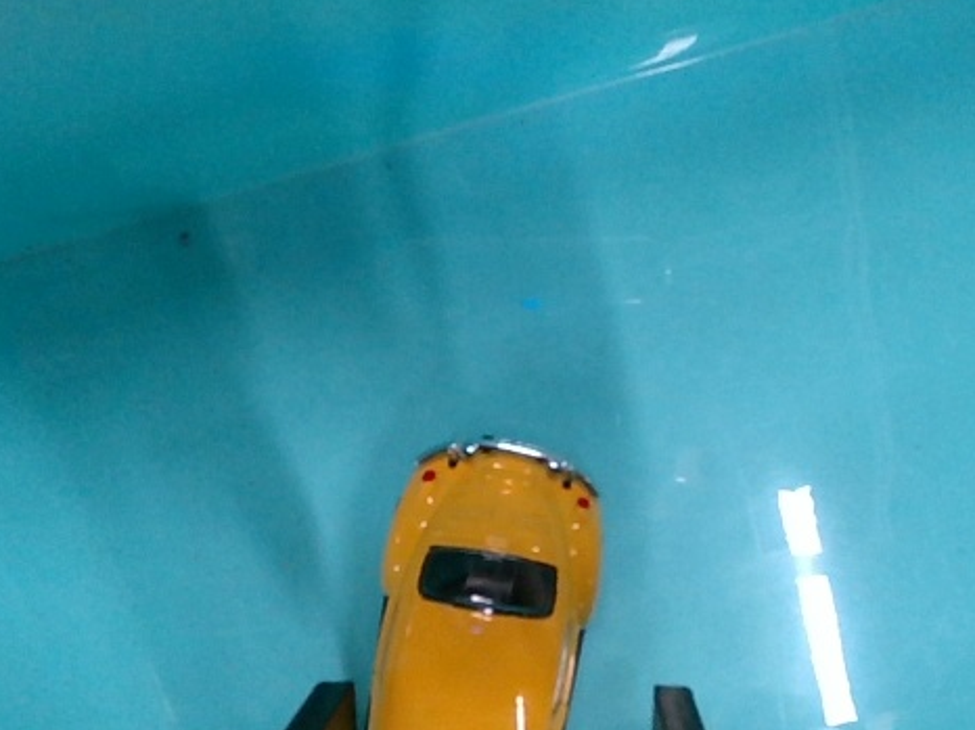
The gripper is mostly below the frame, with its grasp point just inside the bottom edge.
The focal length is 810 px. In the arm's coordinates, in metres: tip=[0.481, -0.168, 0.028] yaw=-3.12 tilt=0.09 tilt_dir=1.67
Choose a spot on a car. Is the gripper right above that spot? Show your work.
Car: pixel (471, 670)
Spot straight below the gripper: (508, 726)
Gap right in the picture ≈ -0.006 m
Gap up in the picture ≈ 0.018 m
Picture right, in the arm's axes = (cos(yaw), sin(yaw)) = (cos(-3.12), sin(-3.12)) = (-1.000, -0.022)
Picture up, in the arm's axes = (-sin(yaw), cos(yaw)) = (0.022, -1.000)
Move = gap right × picture right + gap up × picture up = -0.006 × (-1.000, -0.022) + 0.018 × (0.022, -1.000) = (0.006, -0.018) m
New position = tip + move = (0.481, -0.168) + (0.006, -0.018) = (0.487, -0.186) m
Distance to move = √(0.006² + (-0.018)²) = 0.019 m
Lined up (within 0.02 m)? 0.019 < 0.02, so yes
